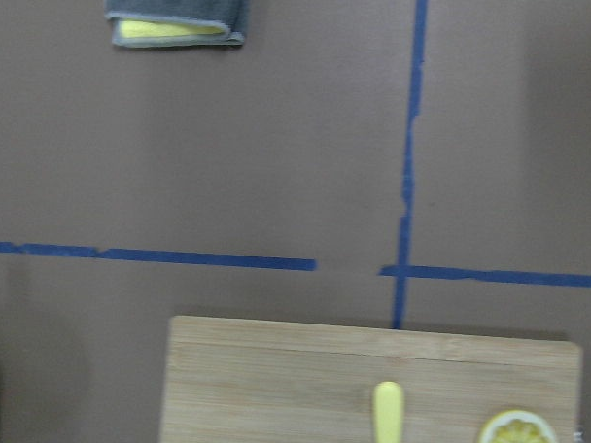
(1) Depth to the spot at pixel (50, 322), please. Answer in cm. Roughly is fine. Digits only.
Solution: 40
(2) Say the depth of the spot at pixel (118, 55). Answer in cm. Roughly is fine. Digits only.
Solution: 40
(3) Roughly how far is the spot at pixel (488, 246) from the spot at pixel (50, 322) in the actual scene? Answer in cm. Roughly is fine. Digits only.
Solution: 39
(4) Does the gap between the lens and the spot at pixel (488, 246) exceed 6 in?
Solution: Yes.
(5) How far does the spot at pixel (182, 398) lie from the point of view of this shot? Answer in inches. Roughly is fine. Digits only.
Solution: 15
